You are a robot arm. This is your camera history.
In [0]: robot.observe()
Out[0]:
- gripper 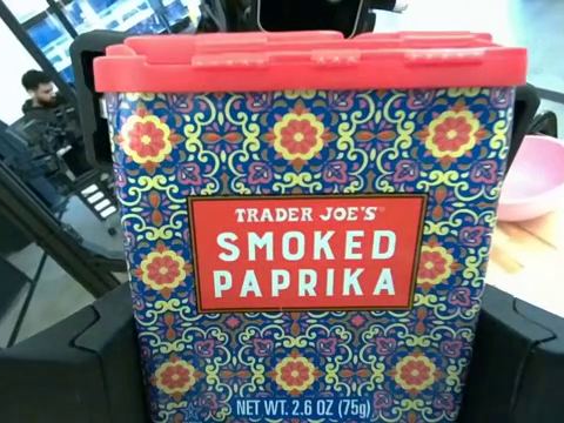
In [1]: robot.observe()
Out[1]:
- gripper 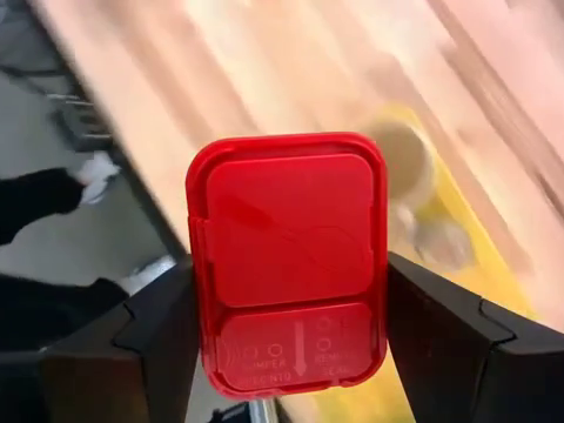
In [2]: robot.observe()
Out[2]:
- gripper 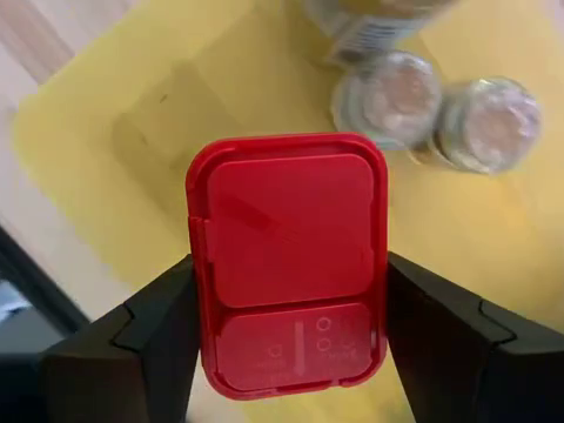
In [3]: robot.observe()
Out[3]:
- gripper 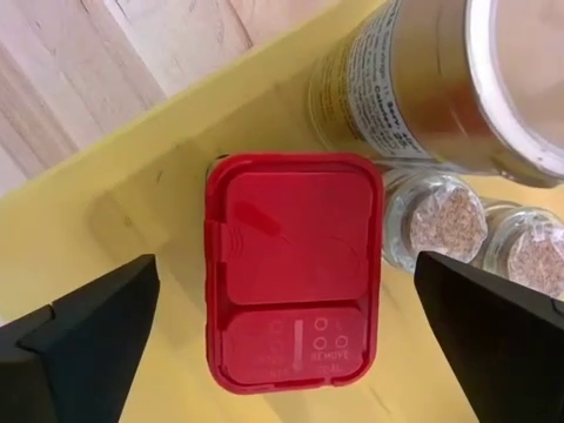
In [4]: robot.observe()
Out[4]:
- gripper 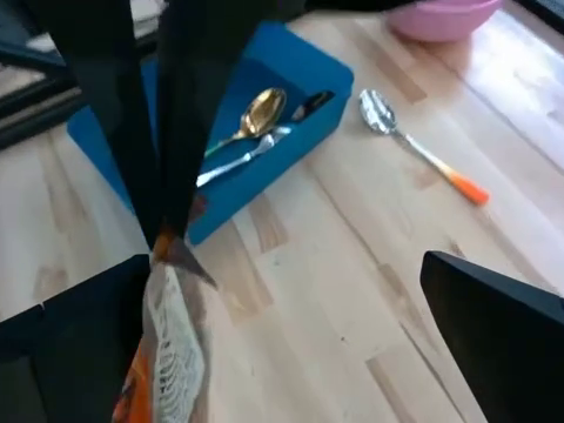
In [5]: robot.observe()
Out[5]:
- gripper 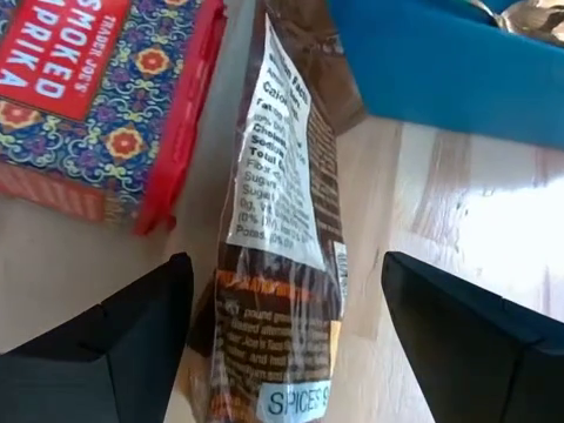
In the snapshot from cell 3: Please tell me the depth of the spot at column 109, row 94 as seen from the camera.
16.0 cm.
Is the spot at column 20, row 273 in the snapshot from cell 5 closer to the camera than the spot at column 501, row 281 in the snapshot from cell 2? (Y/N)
Y.
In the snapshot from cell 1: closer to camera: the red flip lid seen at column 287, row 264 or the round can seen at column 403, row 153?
The red flip lid.
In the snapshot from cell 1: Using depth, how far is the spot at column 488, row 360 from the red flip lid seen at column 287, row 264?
4.3 cm.
